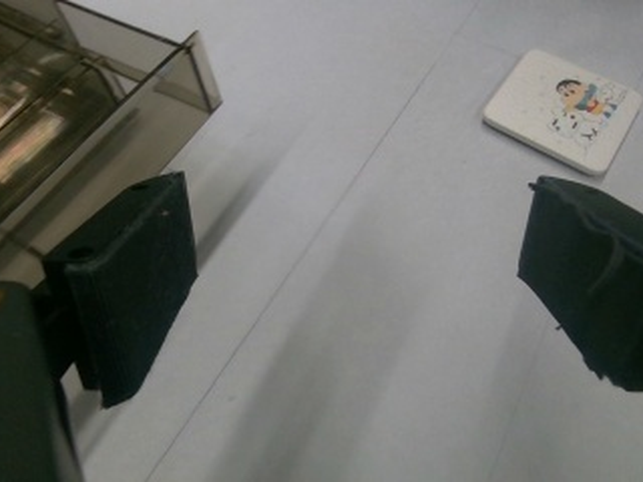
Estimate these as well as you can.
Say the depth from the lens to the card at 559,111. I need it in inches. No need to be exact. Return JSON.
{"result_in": 8}
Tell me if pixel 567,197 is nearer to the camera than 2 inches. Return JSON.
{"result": false}
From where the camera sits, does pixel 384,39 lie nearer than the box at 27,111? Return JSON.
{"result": false}
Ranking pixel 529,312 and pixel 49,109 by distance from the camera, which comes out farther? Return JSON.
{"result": "pixel 49,109"}
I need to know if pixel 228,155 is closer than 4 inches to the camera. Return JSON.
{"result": false}
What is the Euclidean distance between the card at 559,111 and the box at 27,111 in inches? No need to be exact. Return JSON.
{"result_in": 9}
